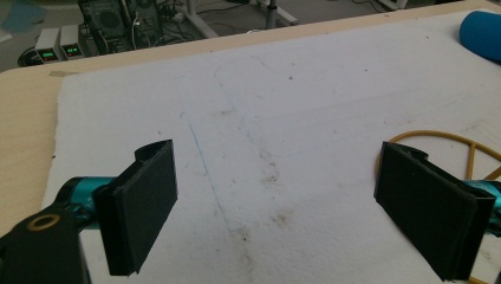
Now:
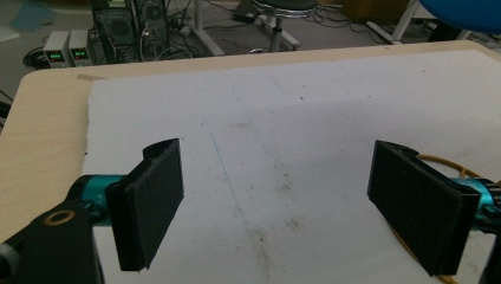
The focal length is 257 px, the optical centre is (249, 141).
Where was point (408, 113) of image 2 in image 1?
[409, 85]
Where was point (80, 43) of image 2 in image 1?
[72, 39]
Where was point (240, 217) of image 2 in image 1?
[221, 215]
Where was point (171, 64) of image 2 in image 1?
[150, 52]
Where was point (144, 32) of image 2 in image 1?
[135, 22]
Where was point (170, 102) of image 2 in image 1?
[147, 93]
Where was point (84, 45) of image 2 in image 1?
[76, 41]
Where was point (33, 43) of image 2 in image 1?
[26, 43]
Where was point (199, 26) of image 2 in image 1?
[192, 11]
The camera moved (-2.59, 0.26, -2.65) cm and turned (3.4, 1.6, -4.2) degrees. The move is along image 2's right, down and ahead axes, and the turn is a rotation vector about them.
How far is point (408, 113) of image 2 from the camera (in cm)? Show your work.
In image 1: (409, 85)
Lens distortion: small
Without the rotation = (409, 85) rotated by (-3.4, -1.6, 4.2) degrees = (401, 113)
Shift in x = 401 - 408 = -7 px, too small to triangulate
Depth by eye: about 38.2 cm
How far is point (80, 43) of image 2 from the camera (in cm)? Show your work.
In image 1: (72, 39)
Lens distortion: small
Without the rotation = (72, 39) rotated by (-3.4, -1.6, 4.2) degrees = (73, 42)
Shift in x = 73 - 80 = -7 px, too small to triangulate
Depth by eye: about 142.9 cm
